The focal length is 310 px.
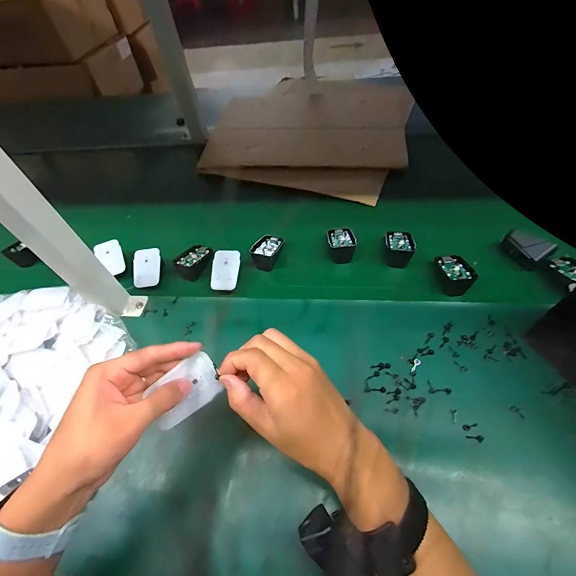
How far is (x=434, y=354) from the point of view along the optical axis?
41.6cm

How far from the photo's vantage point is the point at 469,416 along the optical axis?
0.368m

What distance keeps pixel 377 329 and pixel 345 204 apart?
288 mm

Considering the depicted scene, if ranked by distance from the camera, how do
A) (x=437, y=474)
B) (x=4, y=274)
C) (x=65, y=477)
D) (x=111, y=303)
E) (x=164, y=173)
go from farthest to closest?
(x=164, y=173) > (x=4, y=274) > (x=111, y=303) > (x=437, y=474) > (x=65, y=477)

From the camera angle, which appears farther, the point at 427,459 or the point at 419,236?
the point at 419,236

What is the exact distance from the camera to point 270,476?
0.355 metres

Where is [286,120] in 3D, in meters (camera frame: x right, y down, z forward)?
(-0.003, -0.443, 0.813)

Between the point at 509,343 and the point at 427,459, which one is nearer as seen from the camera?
the point at 427,459

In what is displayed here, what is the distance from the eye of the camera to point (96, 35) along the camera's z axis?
126.2cm

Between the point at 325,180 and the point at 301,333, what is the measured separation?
359 millimetres

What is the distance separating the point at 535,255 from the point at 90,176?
3.654 feet

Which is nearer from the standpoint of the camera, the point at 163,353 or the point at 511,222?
the point at 163,353

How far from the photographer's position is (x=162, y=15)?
67.8 cm

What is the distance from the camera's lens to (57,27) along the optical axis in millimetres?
1182

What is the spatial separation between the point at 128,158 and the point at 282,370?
0.951 metres

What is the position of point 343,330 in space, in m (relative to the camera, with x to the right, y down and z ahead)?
(0.082, 0.063, 0.454)

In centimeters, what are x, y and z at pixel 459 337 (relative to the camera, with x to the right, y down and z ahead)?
(23.7, 6.8, 42.5)

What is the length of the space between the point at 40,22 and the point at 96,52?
0.607 feet

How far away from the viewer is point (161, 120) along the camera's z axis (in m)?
0.945

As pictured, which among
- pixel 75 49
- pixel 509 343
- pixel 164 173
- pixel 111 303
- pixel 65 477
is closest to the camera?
pixel 65 477

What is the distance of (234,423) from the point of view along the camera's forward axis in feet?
1.297

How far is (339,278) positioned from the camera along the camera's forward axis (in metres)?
0.527

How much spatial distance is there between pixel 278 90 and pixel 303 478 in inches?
40.50
